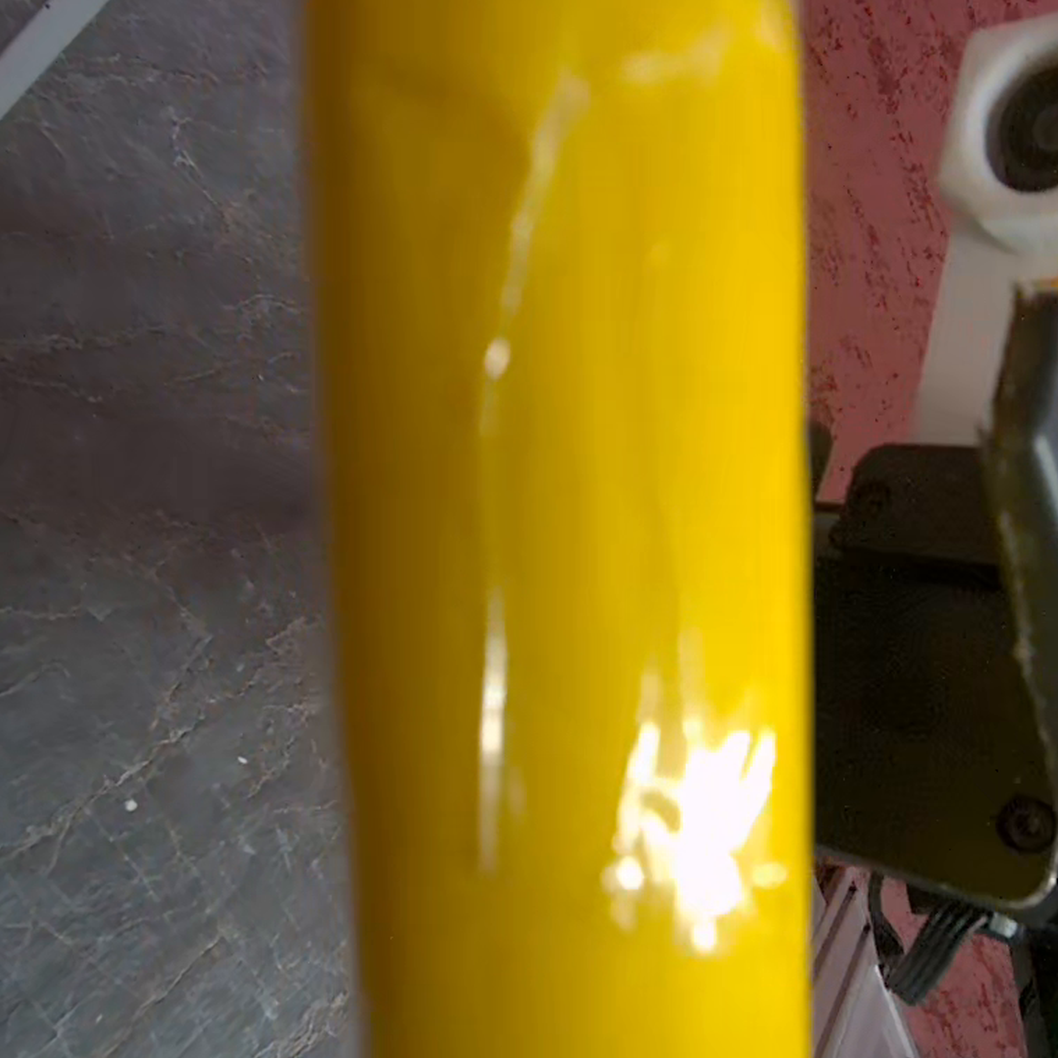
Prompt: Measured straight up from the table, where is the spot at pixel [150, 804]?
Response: Its height is 0.0 cm.

